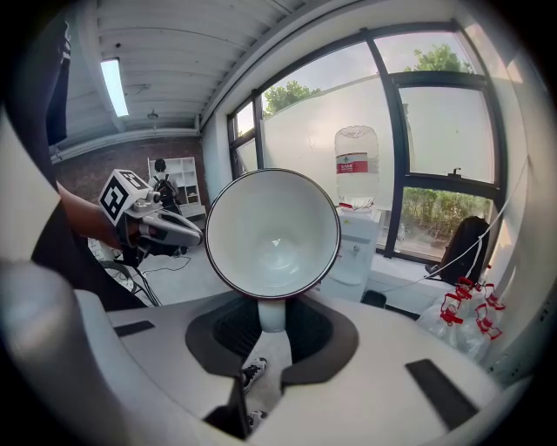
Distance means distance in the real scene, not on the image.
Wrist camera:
Euclidean the point at x=175, y=273–the point at x=260, y=110 = 285.3 cm
farther target (the point at x=175, y=273, the white cup at x=271, y=234) = the point at x=175, y=273
the point at x=260, y=110 depth (from camera) = 171.7 cm
more remote of the point at x=248, y=277 and the point at x=316, y=168 = the point at x=316, y=168
the point at x=373, y=152 to the white cup at x=271, y=234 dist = 77.1 cm
the point at x=185, y=197 camera distance = 287.8 cm
the point at x=373, y=152 z distance from camera = 55.0 cm
spatial distance the point at x=316, y=168 to the point at x=361, y=157 = 87.8 cm
